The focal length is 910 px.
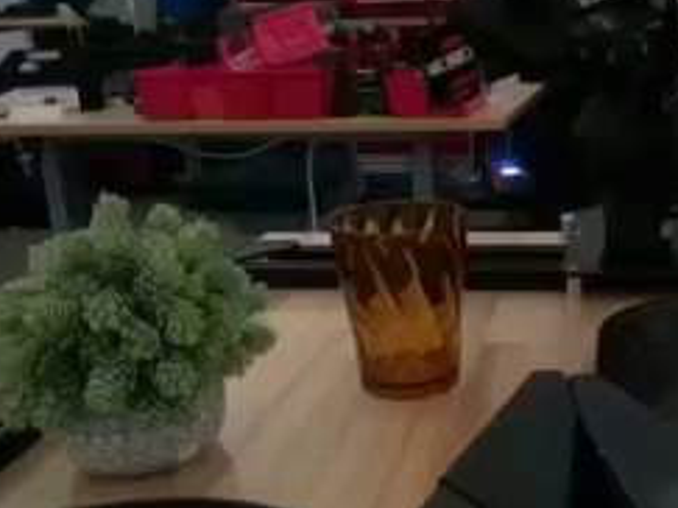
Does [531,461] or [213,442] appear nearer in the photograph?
[531,461]

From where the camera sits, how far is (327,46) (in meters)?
2.432

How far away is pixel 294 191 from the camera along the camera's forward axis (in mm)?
3468

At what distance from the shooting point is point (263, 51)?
2.447 metres

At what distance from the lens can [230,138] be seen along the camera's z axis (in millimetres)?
2386

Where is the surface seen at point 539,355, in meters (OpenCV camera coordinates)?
(0.141, 0.072, 0.620)

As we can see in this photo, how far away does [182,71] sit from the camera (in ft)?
8.155

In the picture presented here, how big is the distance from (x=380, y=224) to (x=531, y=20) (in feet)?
0.534

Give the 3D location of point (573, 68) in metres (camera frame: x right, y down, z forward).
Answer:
(0.161, -0.128, 0.605)

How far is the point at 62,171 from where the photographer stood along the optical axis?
11.200ft

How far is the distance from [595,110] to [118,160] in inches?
130.89

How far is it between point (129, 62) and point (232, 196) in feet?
2.345

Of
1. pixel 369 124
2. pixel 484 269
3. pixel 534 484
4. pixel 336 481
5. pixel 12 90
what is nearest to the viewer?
pixel 534 484

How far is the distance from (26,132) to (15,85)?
825 millimetres

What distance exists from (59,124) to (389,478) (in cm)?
235.7

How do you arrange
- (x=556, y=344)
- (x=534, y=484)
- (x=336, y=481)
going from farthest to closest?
(x=556, y=344), (x=336, y=481), (x=534, y=484)

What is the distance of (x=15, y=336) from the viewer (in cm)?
47.4

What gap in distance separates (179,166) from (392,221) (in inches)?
127.71

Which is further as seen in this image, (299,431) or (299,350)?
(299,350)

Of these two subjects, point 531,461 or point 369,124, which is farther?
point 369,124

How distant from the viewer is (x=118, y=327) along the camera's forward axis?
1.511 ft

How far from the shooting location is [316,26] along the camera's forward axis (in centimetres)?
245.5

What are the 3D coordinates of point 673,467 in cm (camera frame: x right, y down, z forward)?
(2.9, 1.9, 7.5)
